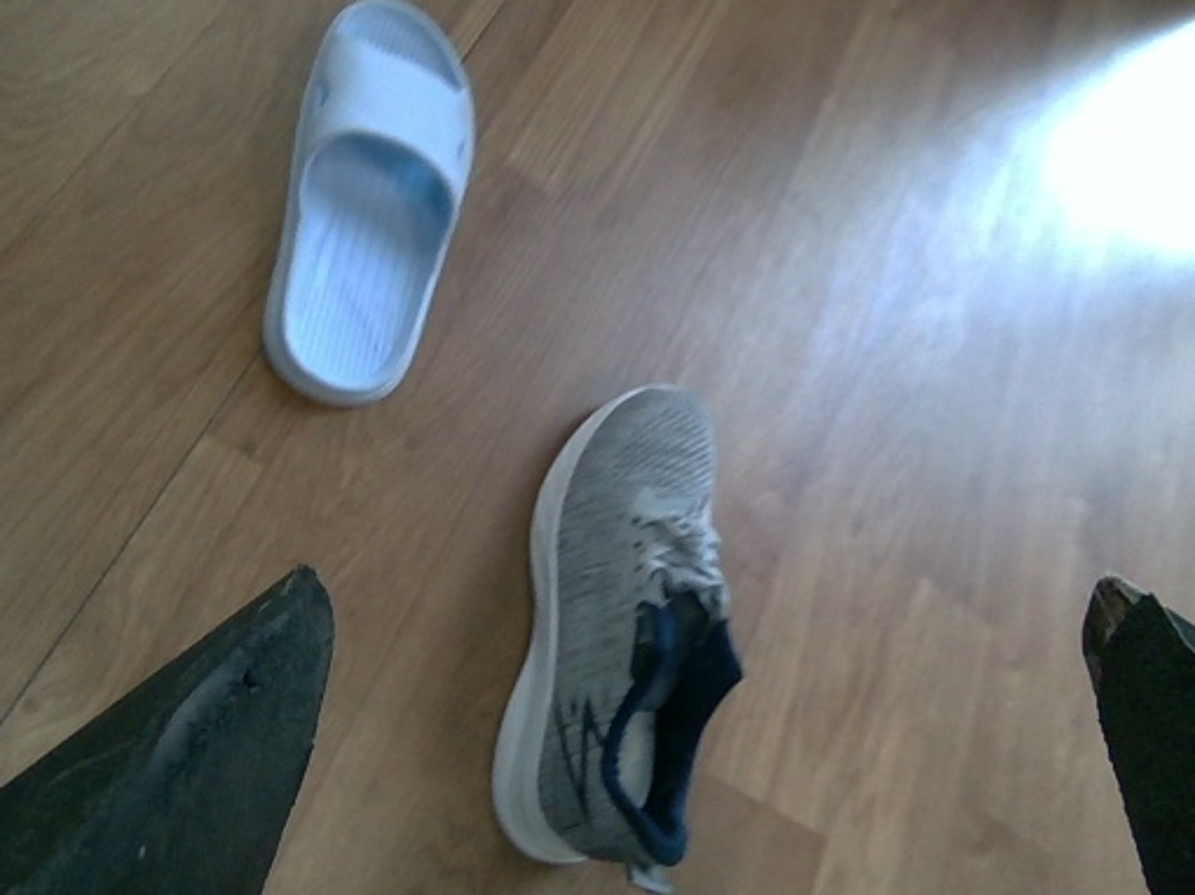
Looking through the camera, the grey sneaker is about 44.7 centimetres away.
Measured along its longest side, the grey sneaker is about 25.1 centimetres.
